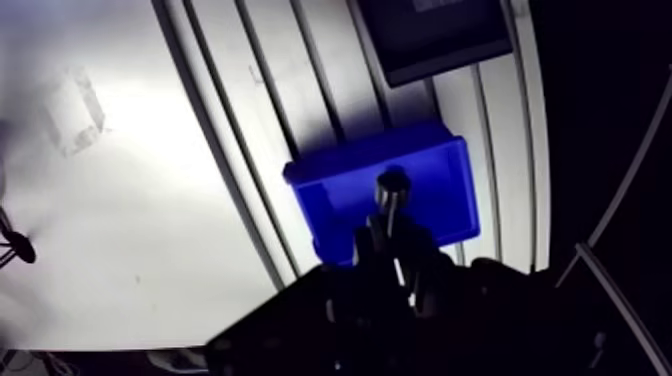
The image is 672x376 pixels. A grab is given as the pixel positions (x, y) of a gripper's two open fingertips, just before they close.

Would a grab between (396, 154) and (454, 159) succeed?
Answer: No

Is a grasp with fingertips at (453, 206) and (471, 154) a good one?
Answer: No

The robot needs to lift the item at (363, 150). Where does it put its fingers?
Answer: [[410, 110], [411, 167]]

